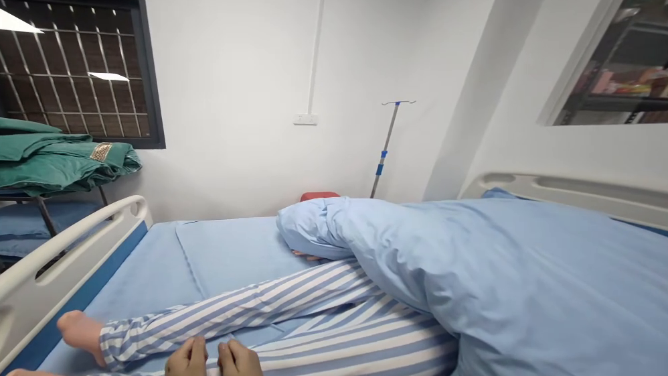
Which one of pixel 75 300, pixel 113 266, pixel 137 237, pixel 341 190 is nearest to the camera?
pixel 75 300

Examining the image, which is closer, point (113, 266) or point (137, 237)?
point (113, 266)

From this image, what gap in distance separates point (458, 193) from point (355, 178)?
716 mm

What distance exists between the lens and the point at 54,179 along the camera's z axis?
1.676 feet

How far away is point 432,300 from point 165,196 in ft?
5.779

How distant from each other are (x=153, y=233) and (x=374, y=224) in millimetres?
962

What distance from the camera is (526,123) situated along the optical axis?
5.430 feet

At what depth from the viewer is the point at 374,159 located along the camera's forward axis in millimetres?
1754

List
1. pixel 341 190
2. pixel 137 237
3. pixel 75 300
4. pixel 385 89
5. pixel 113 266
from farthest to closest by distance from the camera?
pixel 341 190, pixel 385 89, pixel 137 237, pixel 113 266, pixel 75 300

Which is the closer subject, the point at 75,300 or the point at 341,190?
the point at 75,300

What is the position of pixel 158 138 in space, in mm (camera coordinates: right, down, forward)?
(-1145, -441, 1086)

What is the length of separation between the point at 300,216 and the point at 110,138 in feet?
5.142

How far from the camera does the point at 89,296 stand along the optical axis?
1.366ft

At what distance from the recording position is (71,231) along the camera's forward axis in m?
0.357

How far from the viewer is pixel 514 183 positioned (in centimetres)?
171.1

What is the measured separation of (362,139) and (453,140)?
0.529 m

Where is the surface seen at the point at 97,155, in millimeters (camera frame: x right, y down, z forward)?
(-1170, -219, 721)

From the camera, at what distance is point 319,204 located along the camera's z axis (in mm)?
859

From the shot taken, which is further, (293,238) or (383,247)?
(293,238)

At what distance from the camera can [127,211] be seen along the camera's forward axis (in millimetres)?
614

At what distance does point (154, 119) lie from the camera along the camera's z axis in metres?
1.010

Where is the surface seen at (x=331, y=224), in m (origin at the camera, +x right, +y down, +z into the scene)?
(-0.015, 0.159, 0.732)

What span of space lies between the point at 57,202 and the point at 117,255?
1.199 m
